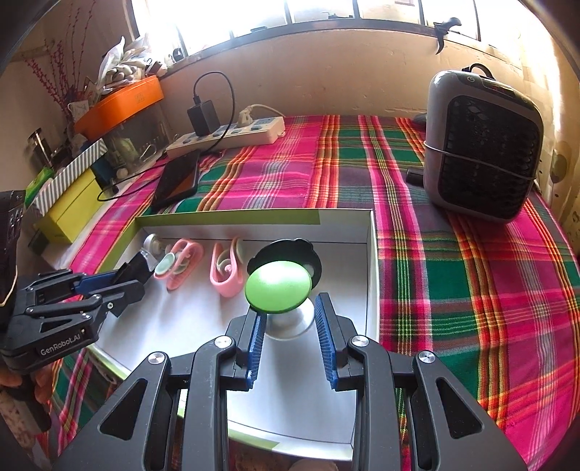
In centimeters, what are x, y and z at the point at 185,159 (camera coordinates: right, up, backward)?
(-18.5, 15.0, -35.3)

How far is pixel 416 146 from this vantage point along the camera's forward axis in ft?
0.887

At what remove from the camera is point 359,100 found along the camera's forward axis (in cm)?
38.6

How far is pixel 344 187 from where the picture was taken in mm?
225

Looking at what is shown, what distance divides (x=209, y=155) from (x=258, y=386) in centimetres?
36.8

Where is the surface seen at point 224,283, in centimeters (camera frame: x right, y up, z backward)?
(-4.4, -2.8, -14.8)

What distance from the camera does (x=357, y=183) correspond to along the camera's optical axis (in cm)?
22.6

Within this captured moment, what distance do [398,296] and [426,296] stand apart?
0.021 m

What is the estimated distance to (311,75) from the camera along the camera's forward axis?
0.371 m

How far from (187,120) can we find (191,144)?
202 mm

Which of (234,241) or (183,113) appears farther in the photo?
(183,113)

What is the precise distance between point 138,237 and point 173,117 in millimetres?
465

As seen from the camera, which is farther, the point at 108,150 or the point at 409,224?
the point at 108,150

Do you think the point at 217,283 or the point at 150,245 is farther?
the point at 150,245

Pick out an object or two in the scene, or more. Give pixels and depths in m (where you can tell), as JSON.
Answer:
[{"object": "green-capped knob", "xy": [278, 286], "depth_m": 0.105}, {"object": "black round disc", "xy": [287, 256]}]

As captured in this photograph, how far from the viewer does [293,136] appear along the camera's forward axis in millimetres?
349

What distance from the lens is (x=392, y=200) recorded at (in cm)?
19.9

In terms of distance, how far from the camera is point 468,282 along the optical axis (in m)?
0.127
